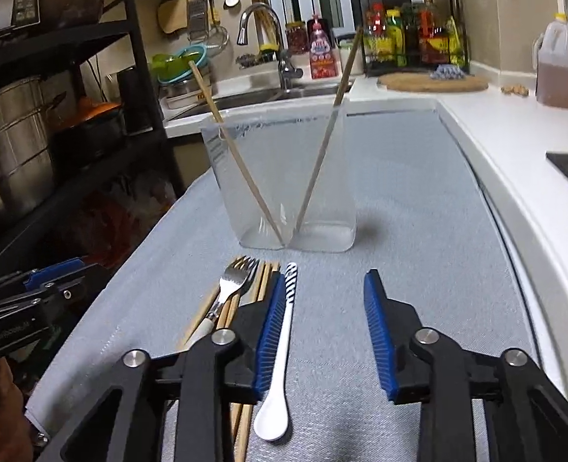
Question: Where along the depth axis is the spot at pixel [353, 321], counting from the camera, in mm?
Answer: Depth: 241mm.

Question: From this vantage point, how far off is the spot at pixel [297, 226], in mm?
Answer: Roughly 321mm.

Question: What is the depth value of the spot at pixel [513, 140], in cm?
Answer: Depth: 33.9cm.

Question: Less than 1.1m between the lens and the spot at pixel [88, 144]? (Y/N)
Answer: Y

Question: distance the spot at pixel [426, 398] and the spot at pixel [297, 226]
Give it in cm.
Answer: About 26.5cm apart.

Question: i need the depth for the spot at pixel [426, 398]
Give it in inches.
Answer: Approximately 2.4in.

